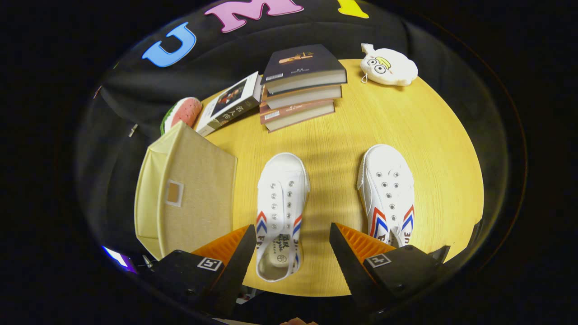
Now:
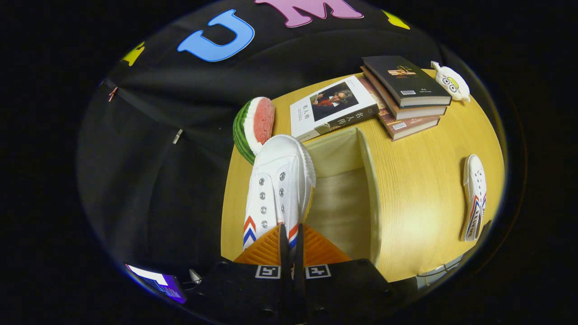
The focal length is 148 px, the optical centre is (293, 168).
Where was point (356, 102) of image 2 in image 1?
[240, 96]
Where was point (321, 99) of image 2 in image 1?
[223, 97]
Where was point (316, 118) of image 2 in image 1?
[212, 114]
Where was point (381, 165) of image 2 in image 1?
[249, 158]
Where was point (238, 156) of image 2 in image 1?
hidden
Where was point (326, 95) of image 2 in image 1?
[228, 93]
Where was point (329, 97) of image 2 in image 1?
[228, 95]
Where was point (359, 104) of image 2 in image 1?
[240, 98]
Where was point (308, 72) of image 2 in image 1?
[238, 72]
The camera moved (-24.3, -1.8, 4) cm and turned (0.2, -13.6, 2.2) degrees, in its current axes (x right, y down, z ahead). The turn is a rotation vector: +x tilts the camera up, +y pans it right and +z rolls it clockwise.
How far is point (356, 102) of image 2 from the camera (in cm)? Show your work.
Same point in image 1: (240, 96)
Lens distortion: too large to triangulate
Depth ≈ 34.0 cm
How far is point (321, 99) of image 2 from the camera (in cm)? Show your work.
Same point in image 1: (223, 97)
Lens distortion: too large to triangulate
Depth ≈ 43.2 cm
